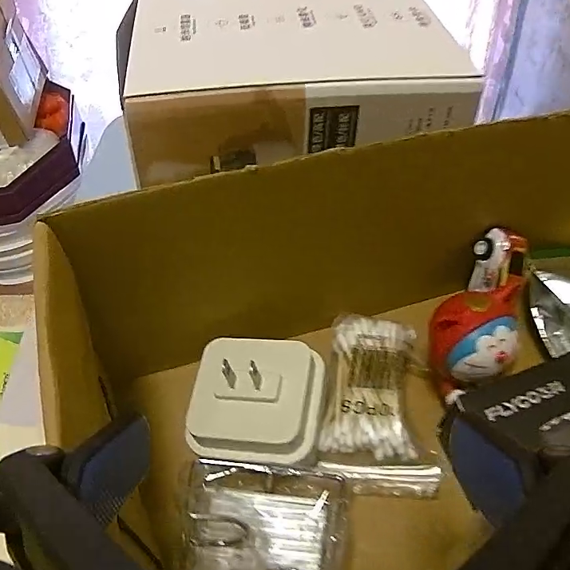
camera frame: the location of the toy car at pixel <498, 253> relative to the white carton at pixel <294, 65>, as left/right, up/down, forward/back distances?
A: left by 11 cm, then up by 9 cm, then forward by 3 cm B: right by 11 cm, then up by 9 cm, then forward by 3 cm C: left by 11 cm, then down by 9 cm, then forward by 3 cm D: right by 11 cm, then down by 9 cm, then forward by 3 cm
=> D: right by 11 cm, then down by 9 cm, then forward by 3 cm
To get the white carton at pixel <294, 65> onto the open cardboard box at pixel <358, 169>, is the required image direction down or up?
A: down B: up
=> A: down
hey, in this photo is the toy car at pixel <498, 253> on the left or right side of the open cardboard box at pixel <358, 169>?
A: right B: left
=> A: right
